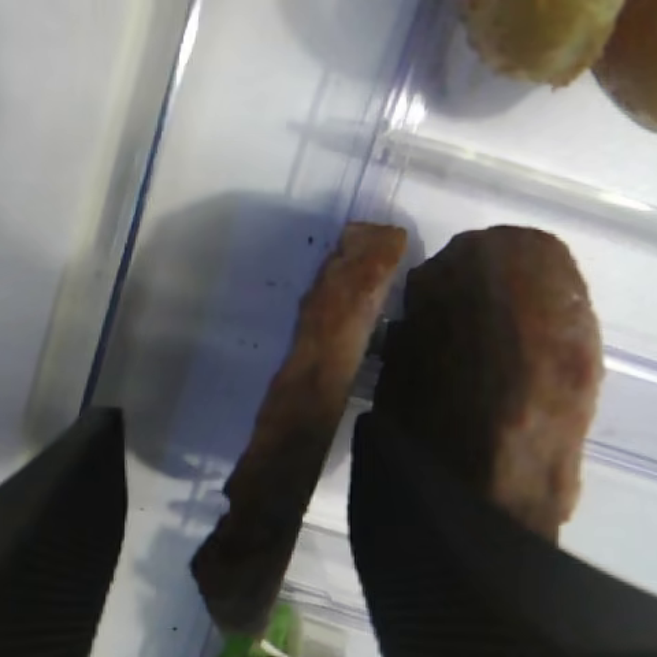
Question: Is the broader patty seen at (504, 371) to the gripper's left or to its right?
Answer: right

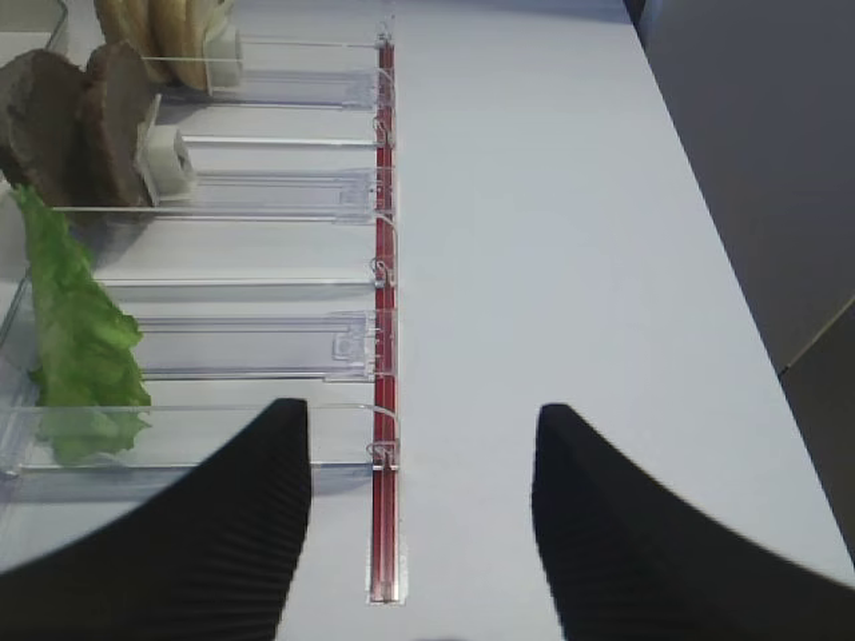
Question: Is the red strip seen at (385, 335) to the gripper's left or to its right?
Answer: left

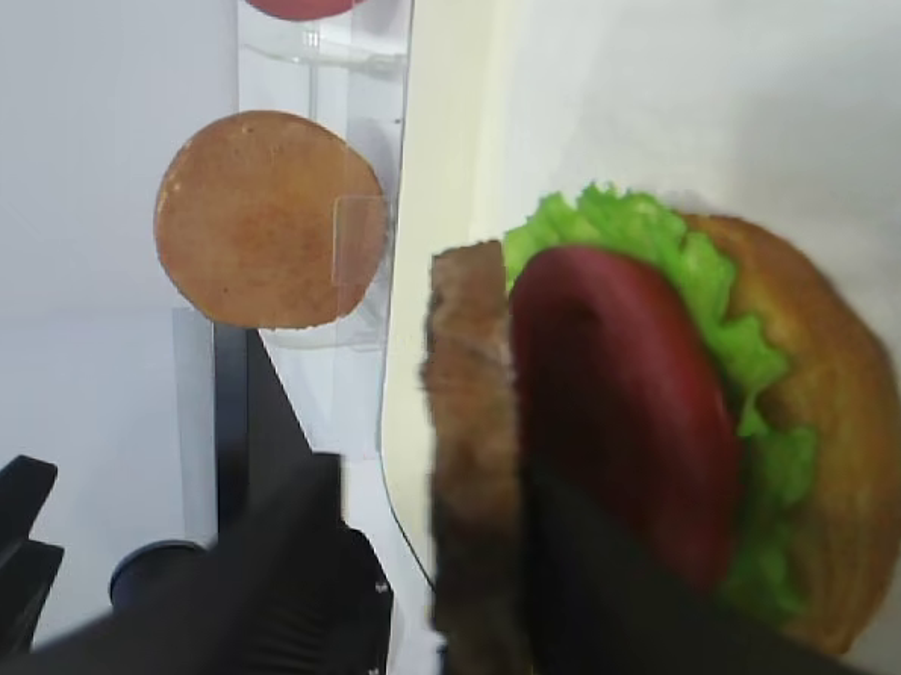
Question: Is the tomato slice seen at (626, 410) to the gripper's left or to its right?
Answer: right

